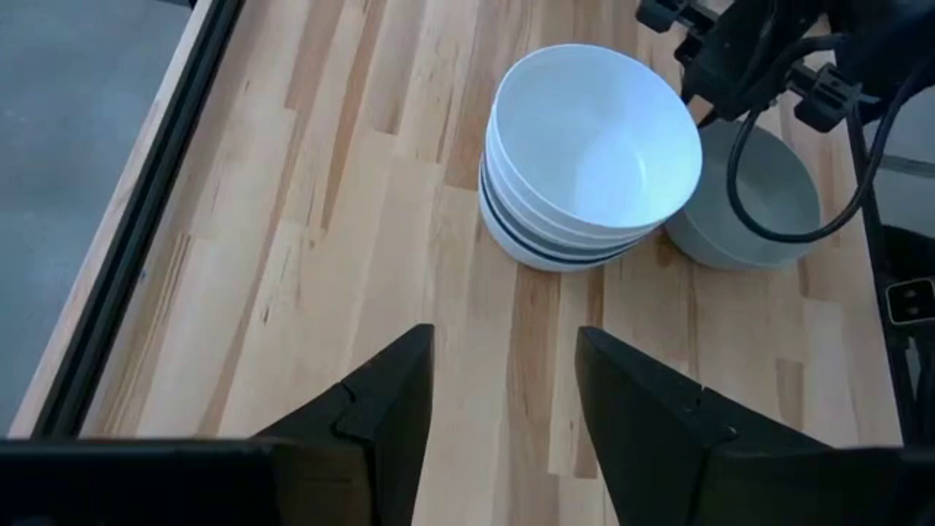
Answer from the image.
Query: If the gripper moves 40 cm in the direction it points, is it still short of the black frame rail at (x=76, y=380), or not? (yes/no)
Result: No
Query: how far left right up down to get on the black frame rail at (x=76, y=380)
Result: 30.4 cm to the left and 14.3 cm down
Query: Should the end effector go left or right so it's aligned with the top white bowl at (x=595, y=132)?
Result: Right
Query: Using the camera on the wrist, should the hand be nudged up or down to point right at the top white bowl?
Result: Up
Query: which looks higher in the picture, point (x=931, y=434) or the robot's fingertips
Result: The robot's fingertips
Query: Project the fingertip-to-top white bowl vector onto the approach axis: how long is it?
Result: 29.9 cm
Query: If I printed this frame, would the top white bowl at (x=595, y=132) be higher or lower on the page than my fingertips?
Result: Higher
